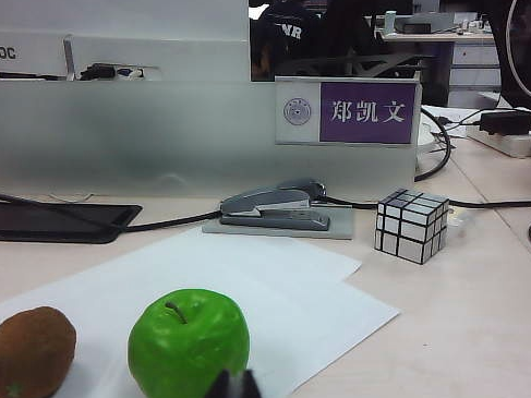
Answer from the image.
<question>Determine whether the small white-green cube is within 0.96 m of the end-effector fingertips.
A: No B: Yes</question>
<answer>B: Yes</answer>
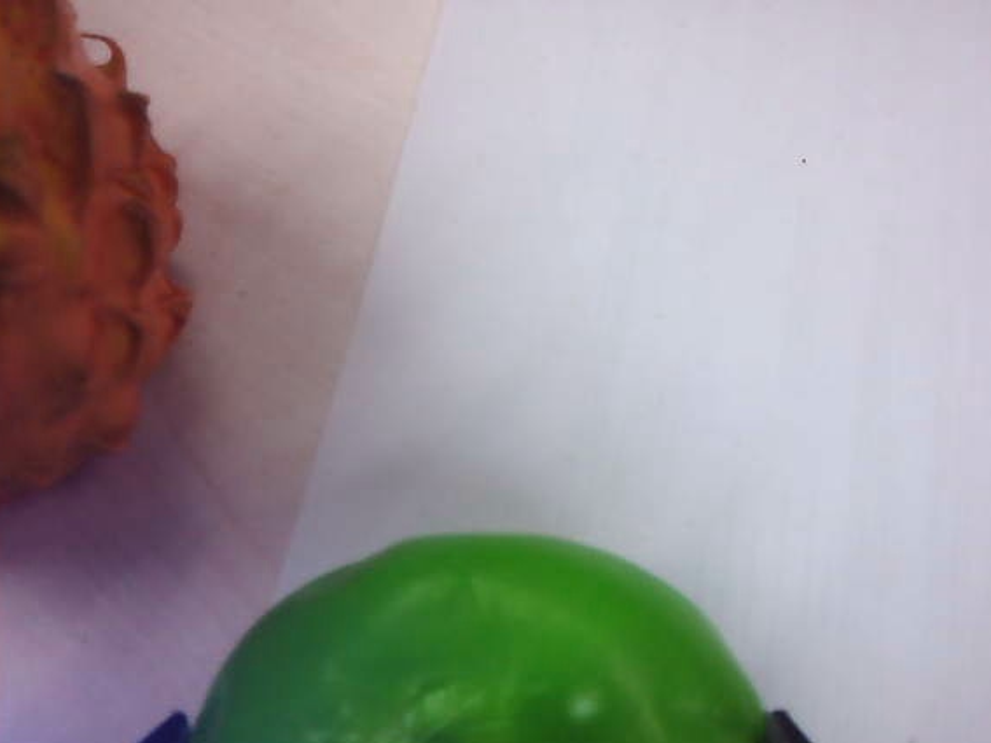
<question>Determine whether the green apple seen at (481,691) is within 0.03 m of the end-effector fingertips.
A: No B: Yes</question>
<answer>B: Yes</answer>
